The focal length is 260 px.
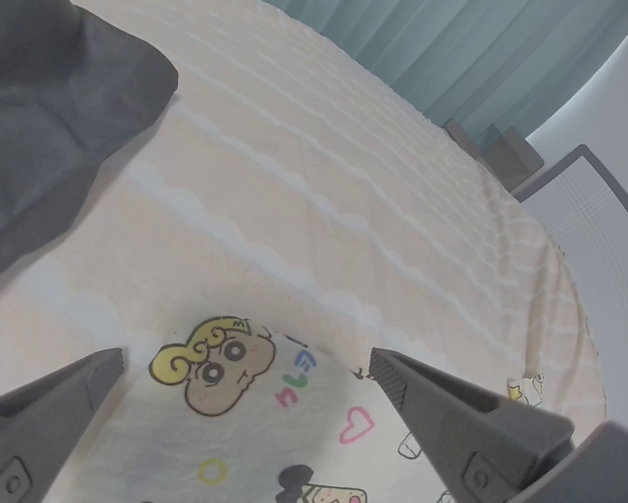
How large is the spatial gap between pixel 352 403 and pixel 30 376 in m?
0.146

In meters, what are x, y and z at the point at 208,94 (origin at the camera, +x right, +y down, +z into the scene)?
(-0.089, -0.141, 0.195)

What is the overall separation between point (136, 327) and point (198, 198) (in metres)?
0.082

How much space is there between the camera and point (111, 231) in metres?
0.100

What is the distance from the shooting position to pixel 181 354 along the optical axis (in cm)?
9.1

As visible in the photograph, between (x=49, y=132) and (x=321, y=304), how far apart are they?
6.65 inches

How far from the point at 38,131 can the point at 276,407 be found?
16.1 cm

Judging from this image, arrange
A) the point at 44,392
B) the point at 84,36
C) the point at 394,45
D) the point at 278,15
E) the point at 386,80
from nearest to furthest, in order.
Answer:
1. the point at 44,392
2. the point at 84,36
3. the point at 278,15
4. the point at 394,45
5. the point at 386,80

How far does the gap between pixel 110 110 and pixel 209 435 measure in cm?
16.8

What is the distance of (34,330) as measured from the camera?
0.063 m

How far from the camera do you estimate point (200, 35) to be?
249mm

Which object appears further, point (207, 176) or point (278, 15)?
point (278, 15)

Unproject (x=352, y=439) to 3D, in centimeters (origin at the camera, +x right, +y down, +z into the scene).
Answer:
(2.4, 9.7, 12.4)

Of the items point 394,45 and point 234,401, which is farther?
point 394,45

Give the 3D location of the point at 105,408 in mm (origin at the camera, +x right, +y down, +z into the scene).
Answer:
(-72, 62, 70)

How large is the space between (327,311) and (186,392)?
94mm

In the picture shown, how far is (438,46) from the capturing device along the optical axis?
3.000 feet

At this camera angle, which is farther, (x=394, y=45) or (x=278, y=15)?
(x=394, y=45)

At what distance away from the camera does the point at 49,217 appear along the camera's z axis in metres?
0.070

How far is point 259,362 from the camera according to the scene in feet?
0.361

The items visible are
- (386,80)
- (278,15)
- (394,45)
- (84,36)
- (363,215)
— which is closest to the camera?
(84,36)

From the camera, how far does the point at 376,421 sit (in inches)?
5.34

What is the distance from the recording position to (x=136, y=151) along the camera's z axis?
0.412 feet
